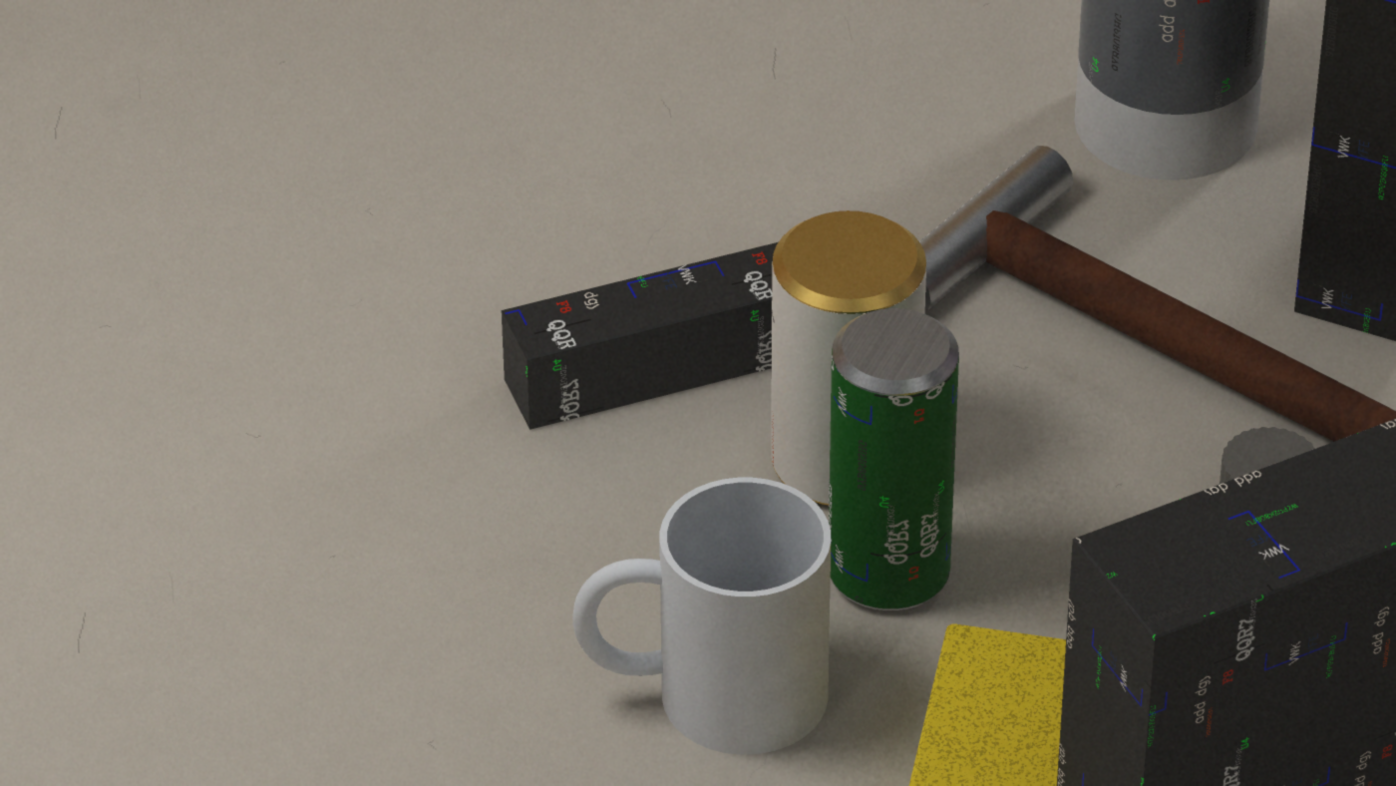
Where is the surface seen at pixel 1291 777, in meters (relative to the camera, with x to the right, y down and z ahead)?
(0.230, 0.149, 1.888)

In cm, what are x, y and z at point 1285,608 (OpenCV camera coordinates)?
(22.0, 8.1, 181.8)

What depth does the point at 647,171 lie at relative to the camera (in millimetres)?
2318

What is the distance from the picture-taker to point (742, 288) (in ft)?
7.180

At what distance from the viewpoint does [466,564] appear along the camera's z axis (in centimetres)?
212.1

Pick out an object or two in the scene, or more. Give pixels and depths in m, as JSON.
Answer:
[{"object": "mug", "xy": [731, 615], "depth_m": 1.982}, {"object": "can", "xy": [892, 458], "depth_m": 2.032}]

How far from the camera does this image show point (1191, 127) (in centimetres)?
228.9

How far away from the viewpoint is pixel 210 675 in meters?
2.072

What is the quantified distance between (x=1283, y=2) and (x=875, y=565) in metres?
0.479

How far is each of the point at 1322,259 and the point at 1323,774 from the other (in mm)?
380

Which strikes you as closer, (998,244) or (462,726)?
(462,726)

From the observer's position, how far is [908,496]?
204.8cm

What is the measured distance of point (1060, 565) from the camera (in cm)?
211.9

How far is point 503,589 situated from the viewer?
2.110 metres

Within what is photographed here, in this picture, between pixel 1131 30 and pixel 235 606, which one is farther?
pixel 1131 30

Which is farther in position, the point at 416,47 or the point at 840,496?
the point at 416,47

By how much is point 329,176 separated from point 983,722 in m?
0.491

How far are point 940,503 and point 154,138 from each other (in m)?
0.487
